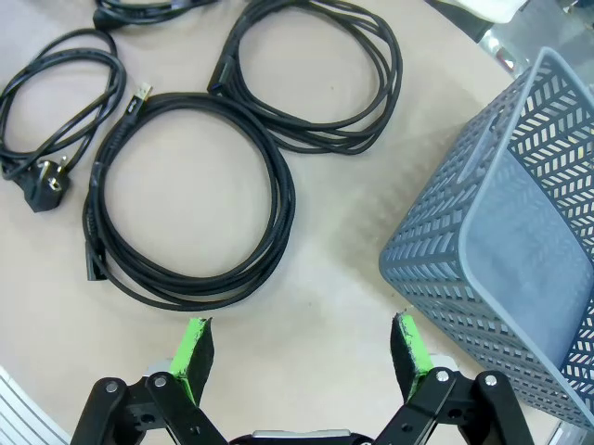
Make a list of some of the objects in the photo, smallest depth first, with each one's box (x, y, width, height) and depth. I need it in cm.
black power cord: [0, 29, 126, 183], 20.6 cm
black power cord: [83, 85, 212, 227], 23.5 cm
black power cord: [208, 0, 195, 155], 26.4 cm
gray plastic basket: [380, 48, 214, 381], 28.8 cm

